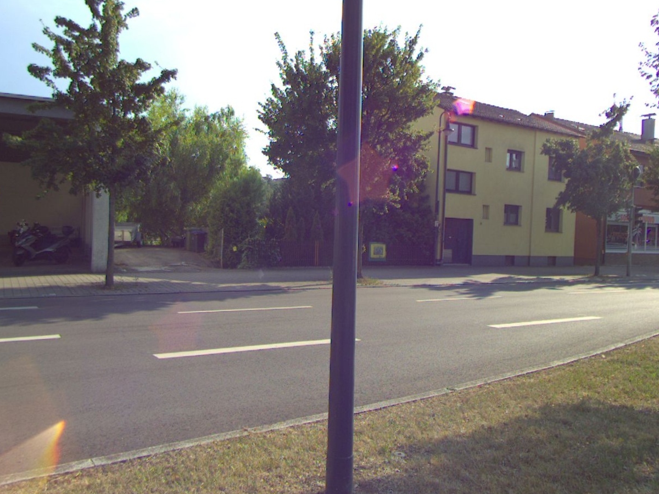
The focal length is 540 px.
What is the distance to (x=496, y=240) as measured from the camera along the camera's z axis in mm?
28229

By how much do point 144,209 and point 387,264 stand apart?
13140 mm

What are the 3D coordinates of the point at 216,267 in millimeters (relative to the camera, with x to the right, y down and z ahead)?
(-4018, 708, 18950)

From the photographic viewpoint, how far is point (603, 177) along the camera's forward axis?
982 inches

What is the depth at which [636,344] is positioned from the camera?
7276 millimetres

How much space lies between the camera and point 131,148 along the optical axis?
14.1 m

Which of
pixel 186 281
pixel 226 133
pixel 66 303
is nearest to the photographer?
pixel 66 303

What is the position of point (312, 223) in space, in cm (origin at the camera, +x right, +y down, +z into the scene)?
(-71, -94, 2276)

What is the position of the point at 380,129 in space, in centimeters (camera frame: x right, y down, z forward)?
(169, -375, 1805)

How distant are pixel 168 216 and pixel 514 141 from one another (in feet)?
61.0

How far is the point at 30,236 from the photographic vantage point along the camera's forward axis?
699 inches

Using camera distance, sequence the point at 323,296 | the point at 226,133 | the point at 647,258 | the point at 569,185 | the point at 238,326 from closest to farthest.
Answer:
the point at 238,326 < the point at 323,296 < the point at 569,185 < the point at 226,133 < the point at 647,258

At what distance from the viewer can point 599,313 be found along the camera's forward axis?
11.3 metres

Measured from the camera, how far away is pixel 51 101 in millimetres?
13366

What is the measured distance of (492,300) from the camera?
12.9 metres

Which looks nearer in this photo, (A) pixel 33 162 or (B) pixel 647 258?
(A) pixel 33 162

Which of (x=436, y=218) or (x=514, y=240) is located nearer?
(x=436, y=218)

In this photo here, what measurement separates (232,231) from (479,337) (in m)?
16.1

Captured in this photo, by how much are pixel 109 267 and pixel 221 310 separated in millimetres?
8627

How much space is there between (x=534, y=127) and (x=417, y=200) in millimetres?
8911

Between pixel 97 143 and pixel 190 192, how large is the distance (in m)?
14.0

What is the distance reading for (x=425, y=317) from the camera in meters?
10.1
